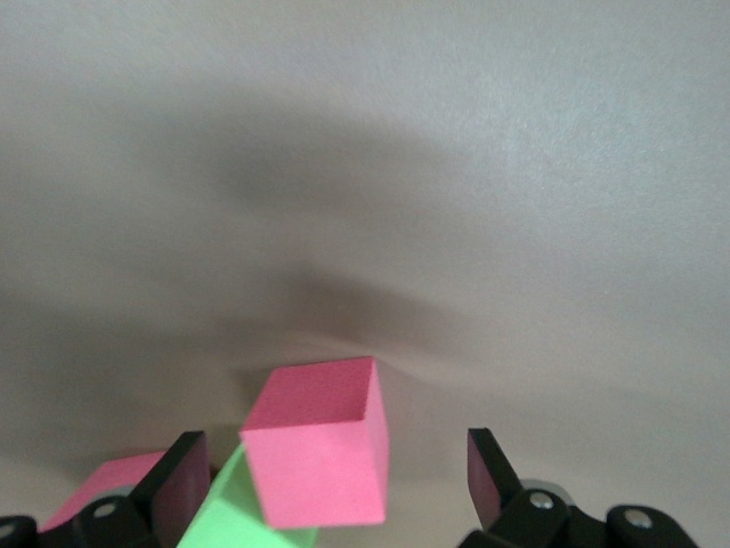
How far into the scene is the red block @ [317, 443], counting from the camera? Around 19.8cm.
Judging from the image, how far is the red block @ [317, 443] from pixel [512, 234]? Around 13.6cm.
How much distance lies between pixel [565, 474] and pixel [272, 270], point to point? Around 20.5cm.
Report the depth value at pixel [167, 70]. Around 21.3cm.
